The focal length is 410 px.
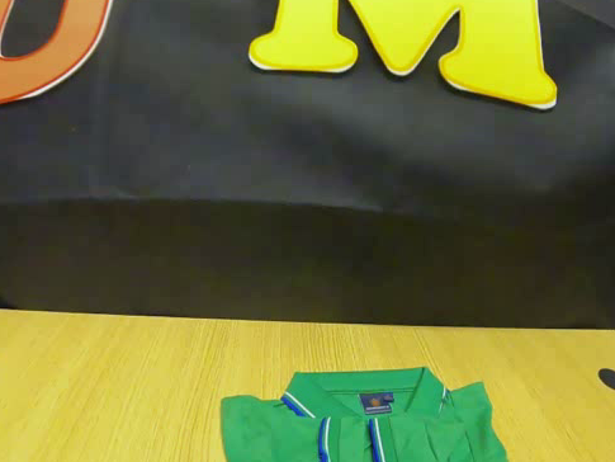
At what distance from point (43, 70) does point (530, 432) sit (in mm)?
730

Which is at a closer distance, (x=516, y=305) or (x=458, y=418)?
(x=458, y=418)

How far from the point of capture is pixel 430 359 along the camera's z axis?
17.68 inches

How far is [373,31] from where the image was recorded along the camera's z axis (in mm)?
399

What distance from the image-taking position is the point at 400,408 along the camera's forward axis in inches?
13.74

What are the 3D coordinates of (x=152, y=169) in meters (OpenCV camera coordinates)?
(-0.171, -0.086, 0.433)

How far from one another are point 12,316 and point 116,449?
335 millimetres

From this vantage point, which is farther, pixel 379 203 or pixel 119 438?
pixel 379 203

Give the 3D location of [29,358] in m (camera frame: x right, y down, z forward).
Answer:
(-0.332, 0.151, 0.377)

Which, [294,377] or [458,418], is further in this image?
[294,377]

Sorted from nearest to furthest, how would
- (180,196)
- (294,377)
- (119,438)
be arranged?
(119,438) → (294,377) → (180,196)

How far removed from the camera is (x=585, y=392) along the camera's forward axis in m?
0.384

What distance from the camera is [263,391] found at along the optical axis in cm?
37.4

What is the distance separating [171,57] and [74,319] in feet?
1.314

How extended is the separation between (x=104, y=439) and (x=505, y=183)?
0.533 m

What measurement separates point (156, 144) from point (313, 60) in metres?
0.200

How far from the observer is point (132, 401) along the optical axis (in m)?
0.334

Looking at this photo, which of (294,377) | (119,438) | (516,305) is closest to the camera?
(119,438)

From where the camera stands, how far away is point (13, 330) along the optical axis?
42.6cm

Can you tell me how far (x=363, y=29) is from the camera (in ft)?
1.324

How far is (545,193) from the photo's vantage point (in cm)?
44.3

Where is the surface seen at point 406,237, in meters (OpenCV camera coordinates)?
(0.118, 0.006, 0.479)

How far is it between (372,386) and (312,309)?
0.531 feet
